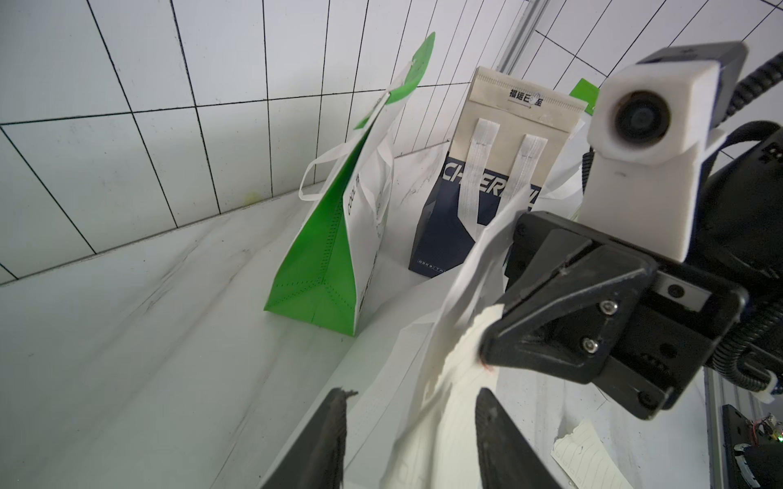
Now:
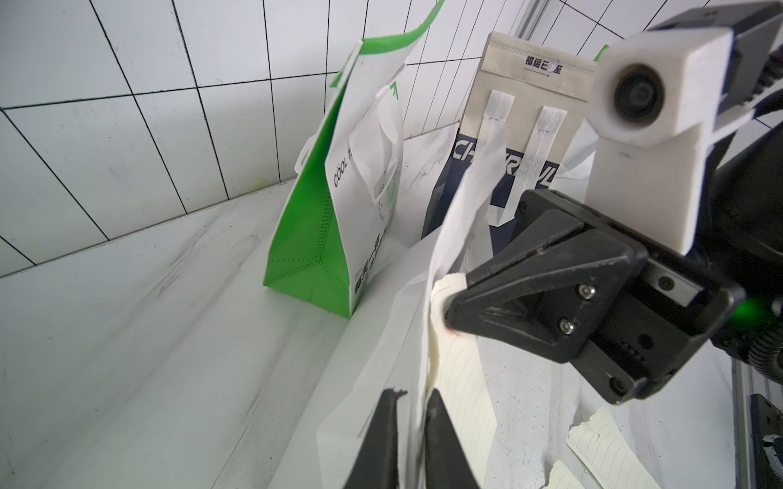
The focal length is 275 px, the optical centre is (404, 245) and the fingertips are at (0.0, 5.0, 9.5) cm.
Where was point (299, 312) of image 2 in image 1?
[290, 328]
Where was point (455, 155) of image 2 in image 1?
[445, 176]
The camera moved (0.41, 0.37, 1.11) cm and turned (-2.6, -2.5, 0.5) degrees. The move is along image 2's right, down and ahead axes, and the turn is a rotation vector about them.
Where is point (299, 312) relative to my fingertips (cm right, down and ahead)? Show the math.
In image 1: (290, 328)
Lens distortion: small
With the camera's turn undone = (290, 328) rotated by (2.6, 2.5, -0.5) degrees = (306, 314)
Disparity in x = 306 - 299 = 7 px, too small to triangulate
Depth by eye ≈ 31.3 cm
Right of the camera ≈ -12.0 cm
Down from the camera ≈ 7.2 cm
From the fingertips = (right, down, depth) - fingertips = (-12.0, 7.2, 31.3) - (0.0, 5.0, 9.5) = (-12.0, 2.2, 21.8) cm
Would the fingertips close on that exact spot? no
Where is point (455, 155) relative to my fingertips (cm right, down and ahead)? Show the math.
In image 1: (445, 176)
Lens distortion: small
With the camera's turn undone = (445, 176) rotated by (2.6, 2.5, -0.5) degrees = (457, 162)
Disparity in y = 162 - 155 = 7 px, too small to triangulate
Depth by eye ≈ 30.9 cm
Right of the camera ≈ 5.7 cm
Down from the camera ≈ -9.5 cm
From the fingertips = (right, down, depth) - fingertips = (5.7, -9.5, 30.9) - (0.0, 5.0, 9.5) = (5.7, -14.5, 21.4) cm
Would the fingertips close on that exact spot? no
